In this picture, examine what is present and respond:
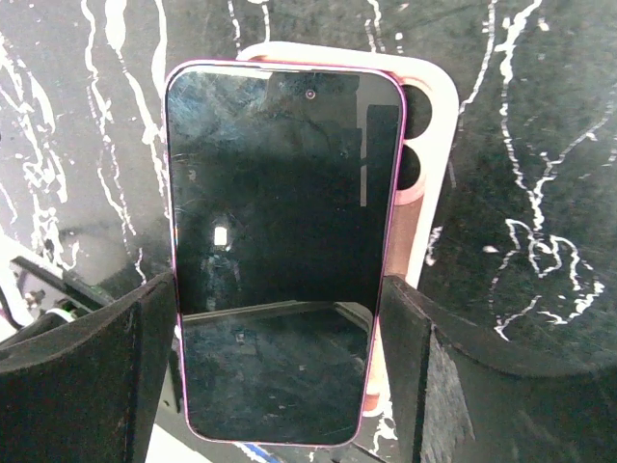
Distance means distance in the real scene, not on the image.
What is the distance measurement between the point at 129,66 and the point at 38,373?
157mm

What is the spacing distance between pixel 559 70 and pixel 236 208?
0.317 feet

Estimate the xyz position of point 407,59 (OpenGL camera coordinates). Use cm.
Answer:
(2.9, 5.1, -12.4)

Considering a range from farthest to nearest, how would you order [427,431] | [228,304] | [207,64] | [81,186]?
[81,186] → [228,304] → [207,64] → [427,431]

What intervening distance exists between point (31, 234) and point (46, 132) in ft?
0.381

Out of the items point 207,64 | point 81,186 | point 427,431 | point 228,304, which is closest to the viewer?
point 427,431

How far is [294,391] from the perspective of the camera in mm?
154

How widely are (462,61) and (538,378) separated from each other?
93mm

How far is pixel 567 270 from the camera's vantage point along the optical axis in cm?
12.7

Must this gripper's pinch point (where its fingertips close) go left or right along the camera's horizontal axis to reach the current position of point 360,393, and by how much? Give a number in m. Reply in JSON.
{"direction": "right", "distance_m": 0.030}

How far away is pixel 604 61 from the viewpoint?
0.101 meters

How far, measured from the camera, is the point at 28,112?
0.804 ft

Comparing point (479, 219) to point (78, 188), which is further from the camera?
point (78, 188)

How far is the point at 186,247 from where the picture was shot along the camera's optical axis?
13.7 centimetres

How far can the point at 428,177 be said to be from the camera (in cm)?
13.4

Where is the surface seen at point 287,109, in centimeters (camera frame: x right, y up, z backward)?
(-0.6, 3.6, -12.3)

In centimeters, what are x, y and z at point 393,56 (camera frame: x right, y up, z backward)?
(2.5, 5.2, -12.6)

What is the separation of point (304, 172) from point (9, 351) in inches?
3.41

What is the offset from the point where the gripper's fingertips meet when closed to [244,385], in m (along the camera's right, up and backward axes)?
(-0.013, -0.038, -0.005)

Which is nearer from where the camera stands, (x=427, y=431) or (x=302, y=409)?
(x=427, y=431)

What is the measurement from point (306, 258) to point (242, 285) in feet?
0.079

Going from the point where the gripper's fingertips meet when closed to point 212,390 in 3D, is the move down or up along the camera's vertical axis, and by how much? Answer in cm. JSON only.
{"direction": "down", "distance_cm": 4.0}

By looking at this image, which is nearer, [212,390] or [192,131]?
[192,131]

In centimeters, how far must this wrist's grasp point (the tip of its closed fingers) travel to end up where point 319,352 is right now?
2.8

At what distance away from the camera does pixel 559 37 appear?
0.339 feet

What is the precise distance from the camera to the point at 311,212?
0.134m

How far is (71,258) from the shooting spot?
30.1cm
